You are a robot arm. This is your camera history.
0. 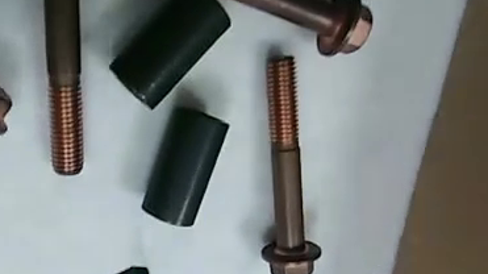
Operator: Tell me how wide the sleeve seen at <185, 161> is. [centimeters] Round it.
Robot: 2 cm.
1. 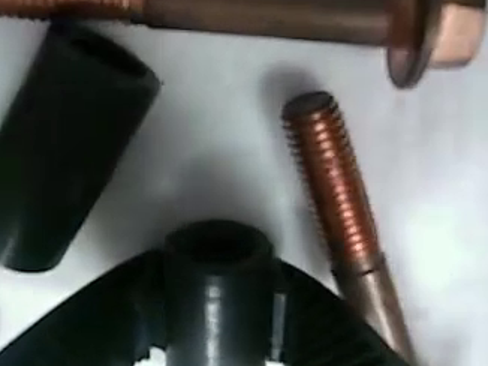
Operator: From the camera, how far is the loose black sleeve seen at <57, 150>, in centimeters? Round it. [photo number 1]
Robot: 10 cm.
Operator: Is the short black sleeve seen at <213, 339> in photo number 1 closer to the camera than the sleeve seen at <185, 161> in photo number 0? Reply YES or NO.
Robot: YES.
